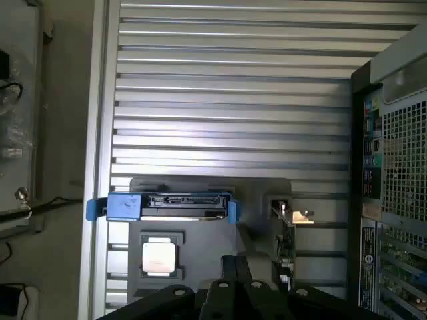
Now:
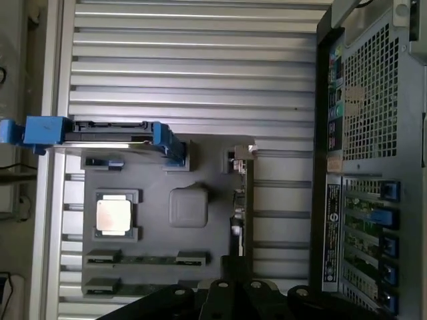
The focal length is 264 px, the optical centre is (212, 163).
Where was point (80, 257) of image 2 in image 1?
[125, 294]
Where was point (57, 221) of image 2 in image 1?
[102, 261]
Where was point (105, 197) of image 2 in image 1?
[150, 239]
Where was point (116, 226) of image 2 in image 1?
[161, 267]
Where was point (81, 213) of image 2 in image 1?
[126, 253]
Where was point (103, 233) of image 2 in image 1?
[149, 274]
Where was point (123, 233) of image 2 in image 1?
[168, 274]
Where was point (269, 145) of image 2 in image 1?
[305, 187]
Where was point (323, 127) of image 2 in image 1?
[358, 172]
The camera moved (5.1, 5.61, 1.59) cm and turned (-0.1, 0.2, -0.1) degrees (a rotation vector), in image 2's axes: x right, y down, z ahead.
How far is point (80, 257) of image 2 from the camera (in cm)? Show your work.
Same point in image 1: (125, 294)
Lens distortion: small
With the camera's turn undone = (125, 294) rotated by (0.1, -0.2, 0.1) degrees = (124, 293)
Parallax in x = 124 − 80 = 44 px
Pixels from centre = 124 − 212 = -88 px
Depth = (focal length × move right − pixels from centre × move ahead) ÷ parallax = (264 × 5.1 − (-88) × 1.59) ÷ 44 = (1346.4 − (-139.92)) ÷ 44 = 1486.32 ÷ 44 = 33.8 cm
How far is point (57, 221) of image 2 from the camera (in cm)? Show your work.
Same point in image 1: (102, 261)
Lens distortion: small
With the camera's turn undone = (102, 261) rotated by (0.1, -0.2, 0.1) degrees = (101, 260)
Parallax in x = 101 − 57 = 44 px
Pixels from centre = 101 − 212 = -111 px
Depth = (focal length × move right − pixels from centre × move ahead) ÷ parallax = (264 × 5.1 − (-111) × 1.59) ÷ 44 = (1346.4 − (-176.49)) ÷ 44 = 1522.89 ÷ 44 = 34.6 cm
